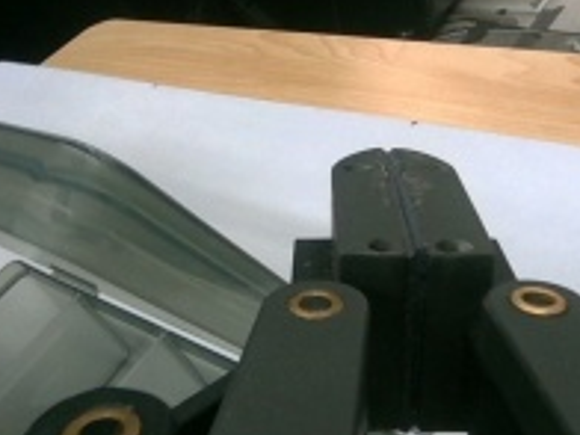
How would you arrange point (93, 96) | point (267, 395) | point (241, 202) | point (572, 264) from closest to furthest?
point (267, 395) < point (572, 264) < point (241, 202) < point (93, 96)

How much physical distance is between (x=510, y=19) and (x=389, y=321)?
176.1 cm

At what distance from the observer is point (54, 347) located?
245 millimetres

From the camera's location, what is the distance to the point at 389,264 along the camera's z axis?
82mm

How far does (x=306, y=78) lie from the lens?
0.433 metres

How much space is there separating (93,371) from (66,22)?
3.244ft

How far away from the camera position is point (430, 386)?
0.085m

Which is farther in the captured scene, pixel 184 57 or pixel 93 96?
pixel 184 57

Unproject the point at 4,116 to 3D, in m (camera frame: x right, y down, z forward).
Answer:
(-0.204, -0.073, 0.481)

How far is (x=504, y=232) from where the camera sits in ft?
0.845

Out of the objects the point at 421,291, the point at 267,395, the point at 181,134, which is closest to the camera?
the point at 267,395

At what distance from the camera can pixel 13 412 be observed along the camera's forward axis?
0.777ft

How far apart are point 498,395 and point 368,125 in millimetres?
273

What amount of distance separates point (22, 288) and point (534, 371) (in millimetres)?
257

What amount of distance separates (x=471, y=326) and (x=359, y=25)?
149.9cm

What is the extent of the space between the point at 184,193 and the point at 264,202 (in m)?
0.051

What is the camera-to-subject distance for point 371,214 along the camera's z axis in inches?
3.64

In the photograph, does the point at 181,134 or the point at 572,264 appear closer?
the point at 572,264

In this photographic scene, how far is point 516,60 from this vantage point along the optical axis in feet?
1.225

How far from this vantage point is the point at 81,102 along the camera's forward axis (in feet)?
1.507

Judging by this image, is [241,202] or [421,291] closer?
[421,291]

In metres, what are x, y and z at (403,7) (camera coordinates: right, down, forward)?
(0.266, -0.486, 1.471)

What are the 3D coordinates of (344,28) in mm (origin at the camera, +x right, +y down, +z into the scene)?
(131, -443, 1500)
